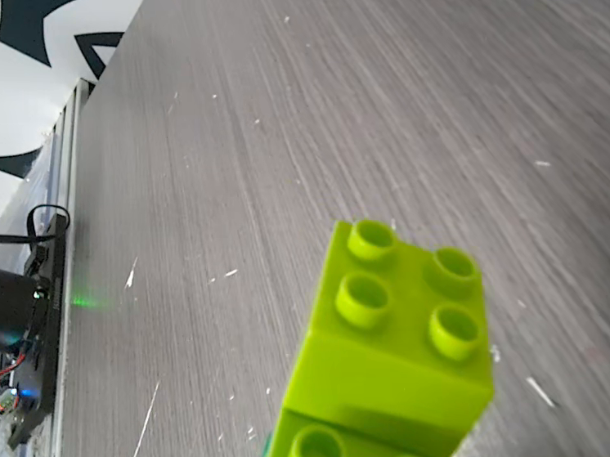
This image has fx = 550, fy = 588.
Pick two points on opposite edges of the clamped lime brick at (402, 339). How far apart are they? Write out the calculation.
True span ≈ 2.9 cm
Opposite edges: (313, 309), (491, 370)
Span in pixels = √((491 - 313)² + (370 - 309)²) = 188 px
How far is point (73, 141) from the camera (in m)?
0.620
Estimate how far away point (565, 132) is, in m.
0.160
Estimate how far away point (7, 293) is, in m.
0.454
